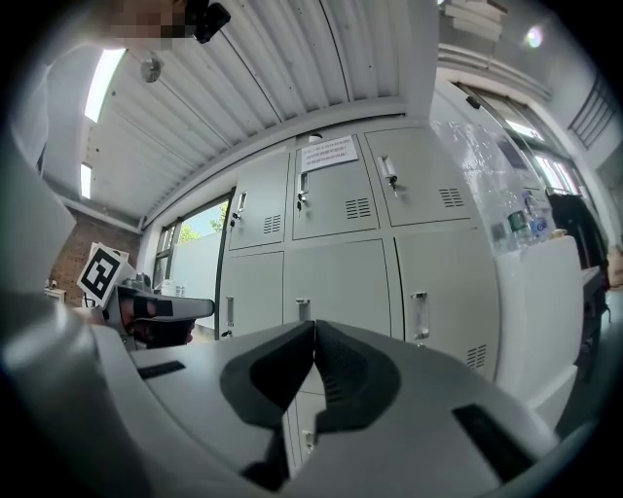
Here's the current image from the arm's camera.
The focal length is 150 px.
farther item, the lockers seen at <341, 257> vs the point at <252, 175> = the point at <252, 175>
lens-to-point at <242, 270> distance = 49.2 centimetres
further back: the point at <246, 153> or the point at <324, 302> = the point at <246, 153>
